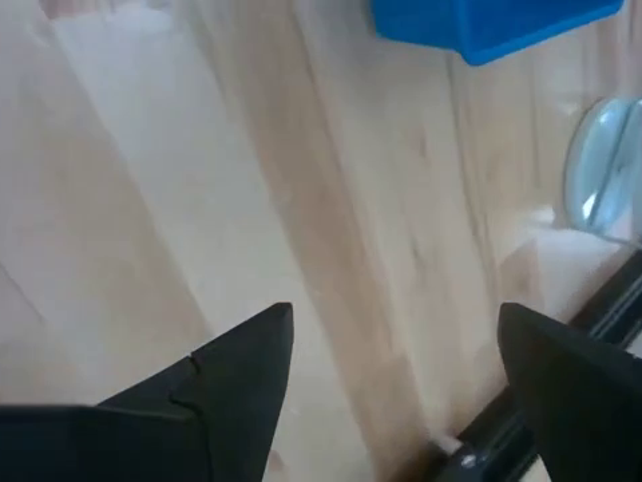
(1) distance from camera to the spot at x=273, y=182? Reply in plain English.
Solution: The range from the camera to the spot at x=273, y=182 is 17.8 cm.
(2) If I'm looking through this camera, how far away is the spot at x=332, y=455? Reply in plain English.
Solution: Seen from the camera, the spot at x=332, y=455 lies at a depth of 23.2 cm.
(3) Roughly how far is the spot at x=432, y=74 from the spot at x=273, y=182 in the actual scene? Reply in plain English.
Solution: The segment joining the spot at x=432, y=74 and the spot at x=273, y=182 has a length of 10.0 cm.
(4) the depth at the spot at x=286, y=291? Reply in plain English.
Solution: Looking through the camera, the spot at x=286, y=291 is about 19.4 cm away.
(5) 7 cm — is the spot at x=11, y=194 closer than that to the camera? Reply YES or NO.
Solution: NO.
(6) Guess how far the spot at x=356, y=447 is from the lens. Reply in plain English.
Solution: The distance from the camera to the spot at x=356, y=447 is 24.1 cm.
